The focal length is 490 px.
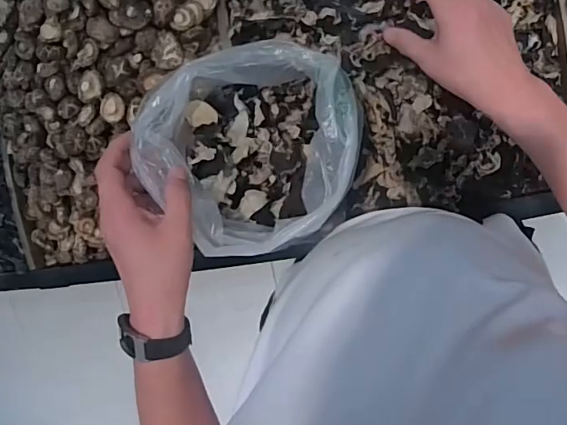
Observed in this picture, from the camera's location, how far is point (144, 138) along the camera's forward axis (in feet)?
1.386

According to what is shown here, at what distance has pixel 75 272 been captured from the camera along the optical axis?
0.753 m

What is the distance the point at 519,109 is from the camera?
35.9 cm

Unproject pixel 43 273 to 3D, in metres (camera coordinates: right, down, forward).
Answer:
(-0.414, 0.108, 0.767)

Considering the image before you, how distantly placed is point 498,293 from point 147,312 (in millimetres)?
275

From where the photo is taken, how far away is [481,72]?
0.367 meters

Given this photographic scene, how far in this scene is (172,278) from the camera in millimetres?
386

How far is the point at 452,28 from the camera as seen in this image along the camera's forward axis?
1.219 feet

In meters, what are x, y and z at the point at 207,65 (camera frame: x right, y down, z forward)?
(-0.069, -0.127, 0.419)

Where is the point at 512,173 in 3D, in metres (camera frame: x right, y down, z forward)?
(0.286, -0.048, 0.571)

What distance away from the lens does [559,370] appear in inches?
8.94

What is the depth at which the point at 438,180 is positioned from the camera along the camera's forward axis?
1.920ft

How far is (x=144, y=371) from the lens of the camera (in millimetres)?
409
